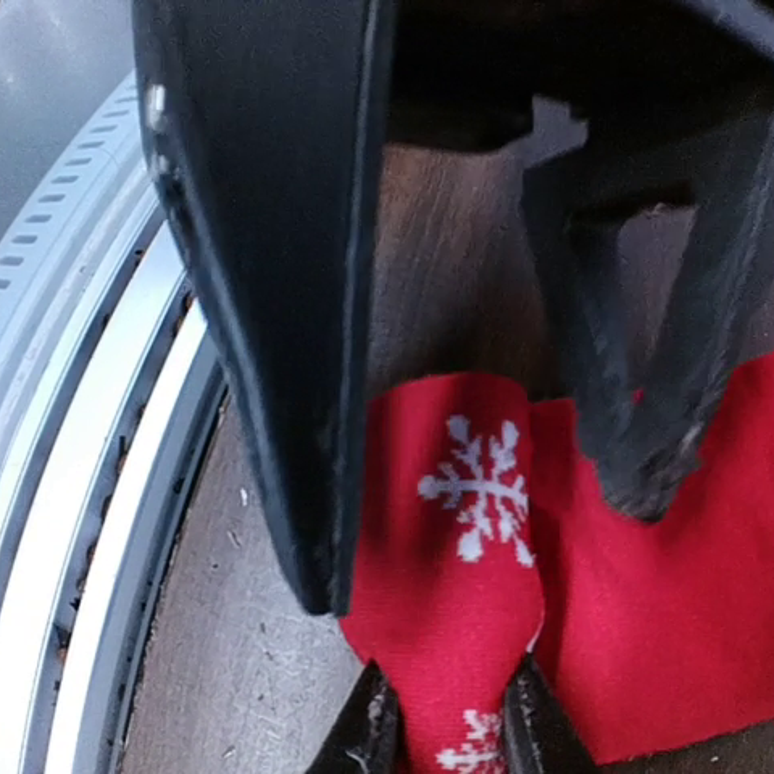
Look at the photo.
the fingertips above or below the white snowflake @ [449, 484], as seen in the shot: below
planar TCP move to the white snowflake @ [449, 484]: 0.1 cm left; 3.8 cm up
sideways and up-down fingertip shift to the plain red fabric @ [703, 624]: 5.2 cm right; 0.2 cm up
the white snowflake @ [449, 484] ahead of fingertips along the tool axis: 1.0 cm
